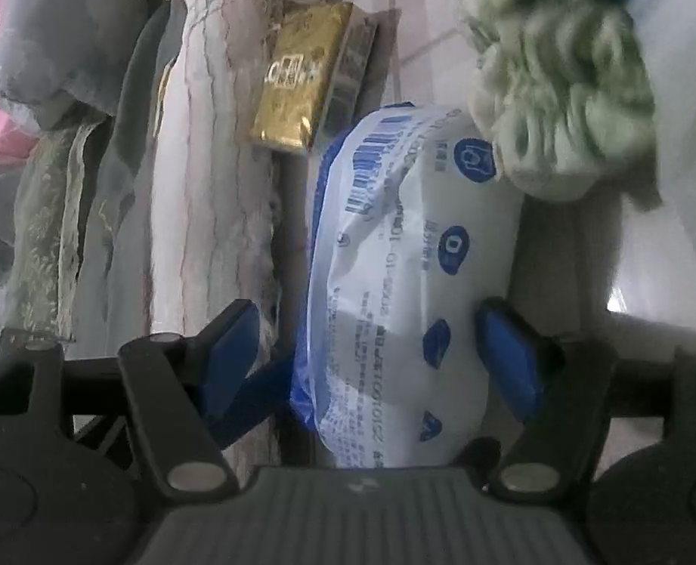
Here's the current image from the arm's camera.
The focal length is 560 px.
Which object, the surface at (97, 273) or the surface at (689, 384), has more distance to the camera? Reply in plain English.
The surface at (97, 273) is the more distant one.
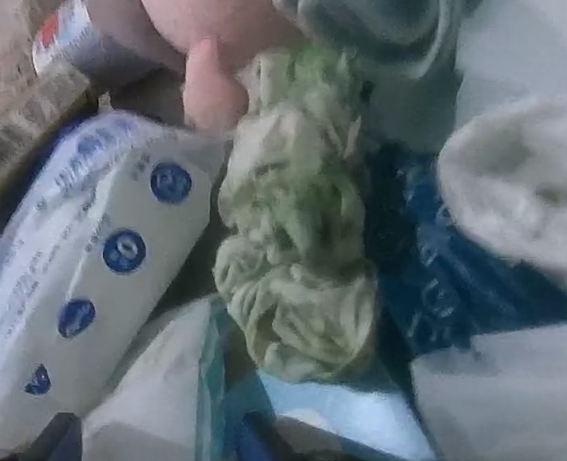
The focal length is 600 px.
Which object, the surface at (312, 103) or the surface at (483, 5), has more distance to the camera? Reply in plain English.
The surface at (312, 103) is the more distant one.
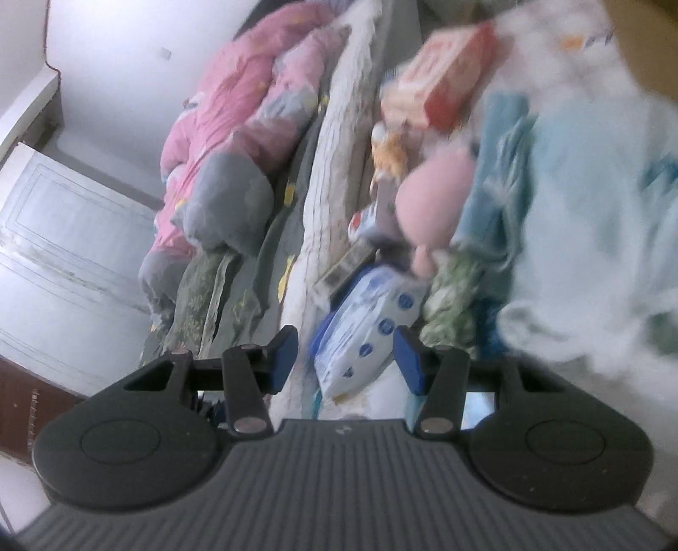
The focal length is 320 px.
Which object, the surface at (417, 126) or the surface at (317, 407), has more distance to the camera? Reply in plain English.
The surface at (417, 126) is the more distant one.
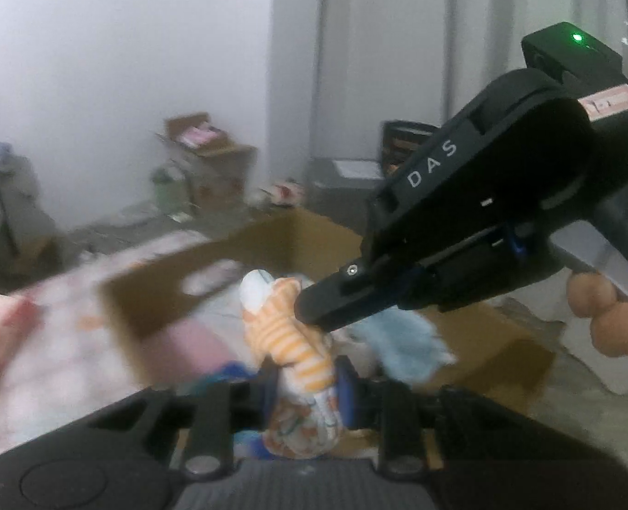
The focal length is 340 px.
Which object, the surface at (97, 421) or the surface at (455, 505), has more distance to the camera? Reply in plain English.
The surface at (97, 421) is the more distant one.
